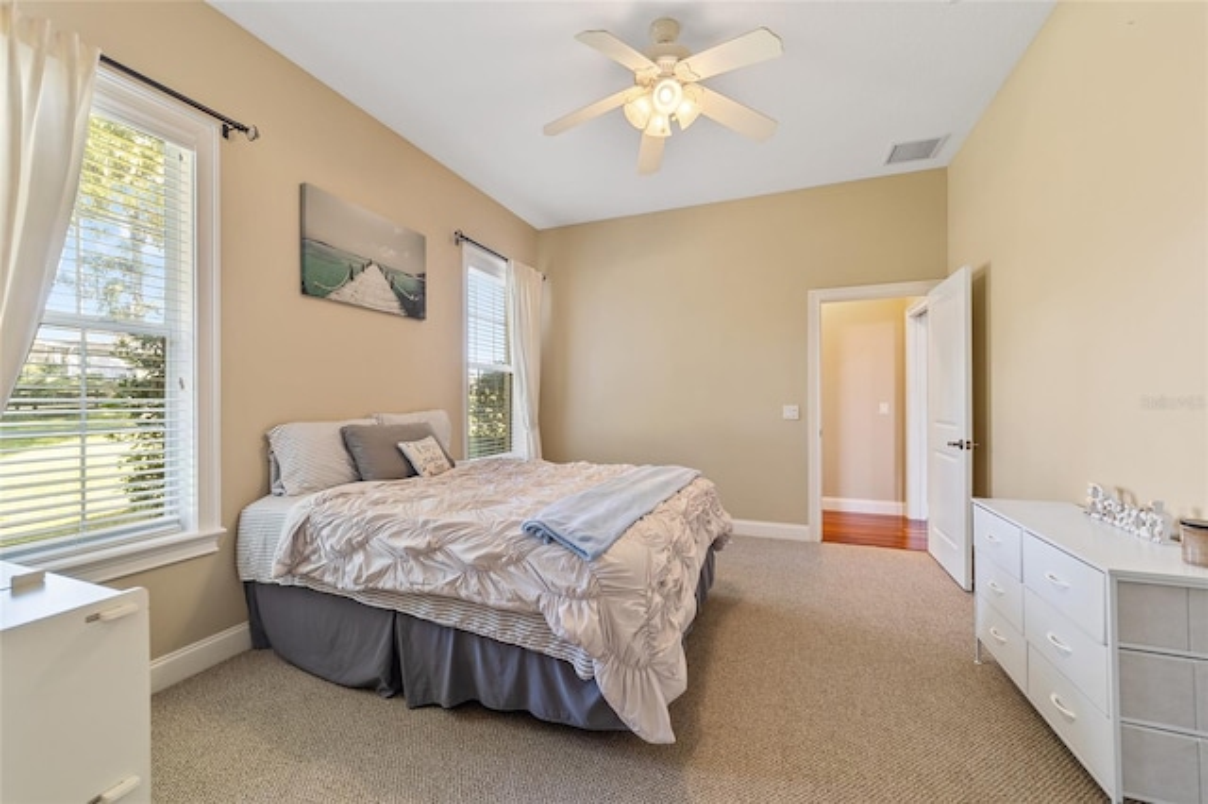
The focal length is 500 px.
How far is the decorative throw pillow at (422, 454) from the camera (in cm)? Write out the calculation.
Endpoints: (397, 444), (452, 468)
Real size ≈ 35.0 cm
Size in pixels = sqrt((452 - 397)^2 + (468 - 444)^2) = 60 px
Distance from the camera = focal length * real size / size in pixels = 500 * 35.0 / 60 = 291.7 cm
